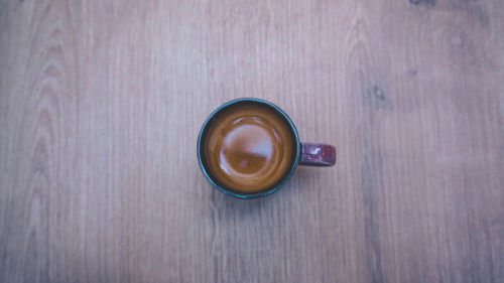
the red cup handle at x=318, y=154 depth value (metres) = 0.283
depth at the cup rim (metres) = 0.283
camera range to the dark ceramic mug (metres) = 0.329
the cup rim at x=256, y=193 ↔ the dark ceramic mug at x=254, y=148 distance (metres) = 0.058
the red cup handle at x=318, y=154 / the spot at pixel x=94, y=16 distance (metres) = 0.251
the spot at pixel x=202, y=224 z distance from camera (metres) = 0.323
